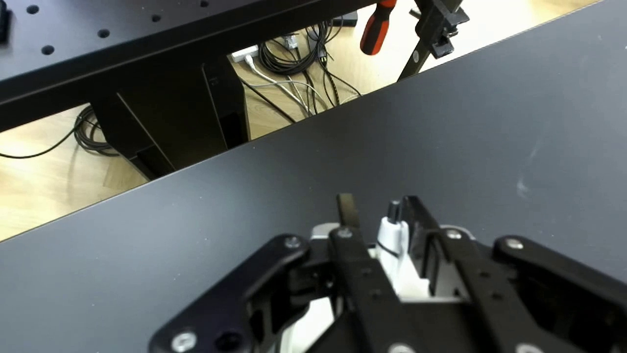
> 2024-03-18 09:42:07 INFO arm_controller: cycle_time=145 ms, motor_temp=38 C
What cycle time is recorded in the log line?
145 ms
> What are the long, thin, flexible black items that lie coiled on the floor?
Cables
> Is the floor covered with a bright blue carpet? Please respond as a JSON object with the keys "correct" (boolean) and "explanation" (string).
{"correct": false, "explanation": "The floor is not bright blue; it is light beige and resembles wood."}
> Give me the range from the camera to the surface at 503,29. Don't use digits.
fifty-four inches
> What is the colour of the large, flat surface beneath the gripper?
Dark grey
> Compute the depth of the spot at 392,240 in camera coordinates. Don't use digits.
six inches
